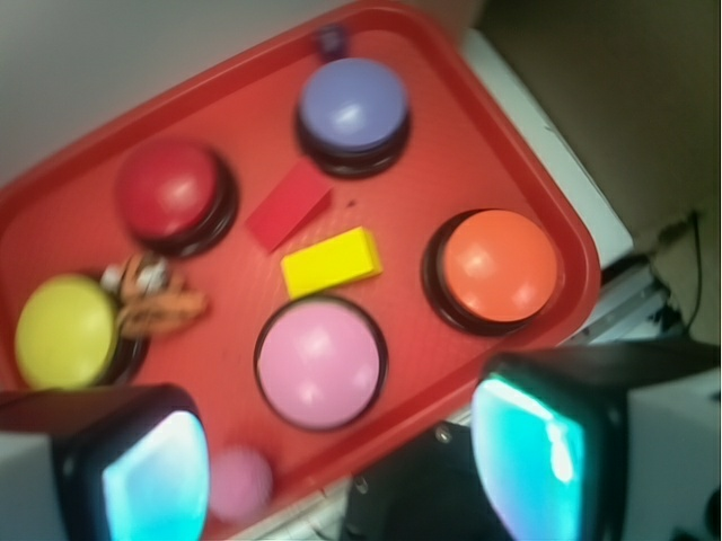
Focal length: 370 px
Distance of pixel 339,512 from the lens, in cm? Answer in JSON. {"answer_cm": 24.3}
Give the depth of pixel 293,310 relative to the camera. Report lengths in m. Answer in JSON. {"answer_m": 0.227}
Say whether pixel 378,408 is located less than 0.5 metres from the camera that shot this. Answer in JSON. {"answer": true}
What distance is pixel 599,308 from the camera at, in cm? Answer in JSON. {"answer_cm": 25.6}
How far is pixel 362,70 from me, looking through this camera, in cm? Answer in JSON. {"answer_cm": 25.2}
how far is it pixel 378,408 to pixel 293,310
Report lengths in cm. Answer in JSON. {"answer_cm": 8.8}
